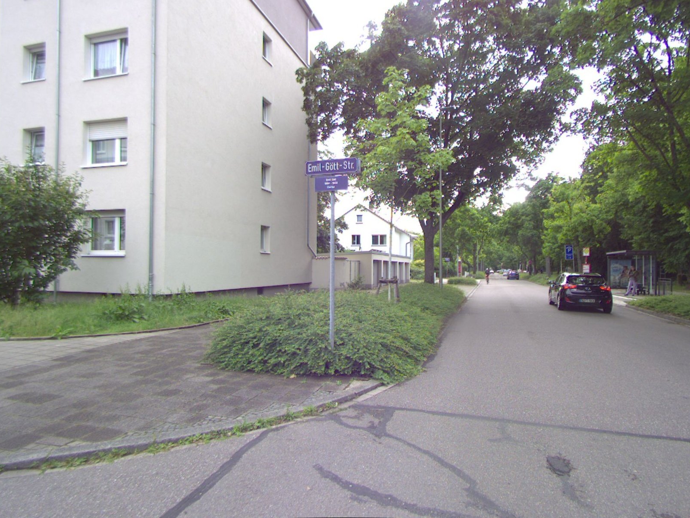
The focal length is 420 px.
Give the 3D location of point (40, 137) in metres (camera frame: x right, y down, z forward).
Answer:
(-10.71, -4.09, 15.00)

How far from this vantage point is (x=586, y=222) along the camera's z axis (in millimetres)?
34582

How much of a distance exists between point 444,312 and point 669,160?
9710mm

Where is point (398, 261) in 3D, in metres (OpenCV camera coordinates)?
(5.04, 0.22, 40.02)

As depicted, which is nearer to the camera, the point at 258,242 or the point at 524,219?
the point at 258,242

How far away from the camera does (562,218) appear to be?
38156 mm

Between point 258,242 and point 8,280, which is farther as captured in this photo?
point 258,242

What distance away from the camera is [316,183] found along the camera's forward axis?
5995 millimetres

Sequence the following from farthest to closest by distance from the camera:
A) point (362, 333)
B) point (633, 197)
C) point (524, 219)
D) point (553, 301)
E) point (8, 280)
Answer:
point (524, 219)
point (633, 197)
point (553, 301)
point (8, 280)
point (362, 333)

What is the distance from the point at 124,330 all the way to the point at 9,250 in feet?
13.0

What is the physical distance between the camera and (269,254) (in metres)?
19.6

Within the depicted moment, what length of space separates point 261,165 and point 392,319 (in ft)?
44.4

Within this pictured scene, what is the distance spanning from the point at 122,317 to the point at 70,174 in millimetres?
6849

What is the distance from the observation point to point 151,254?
12939mm

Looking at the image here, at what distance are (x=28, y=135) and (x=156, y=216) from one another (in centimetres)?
642

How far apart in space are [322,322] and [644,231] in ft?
106

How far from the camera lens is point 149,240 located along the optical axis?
12.9m

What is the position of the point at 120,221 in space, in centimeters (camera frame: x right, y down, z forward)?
(-744, -119, 1408)

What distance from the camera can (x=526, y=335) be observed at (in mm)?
9708

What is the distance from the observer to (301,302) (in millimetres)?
6840

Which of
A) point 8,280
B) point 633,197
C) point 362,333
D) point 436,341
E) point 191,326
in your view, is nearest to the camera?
point 362,333

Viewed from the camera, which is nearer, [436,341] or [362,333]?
[362,333]

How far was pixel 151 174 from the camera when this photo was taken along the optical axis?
12.9 meters
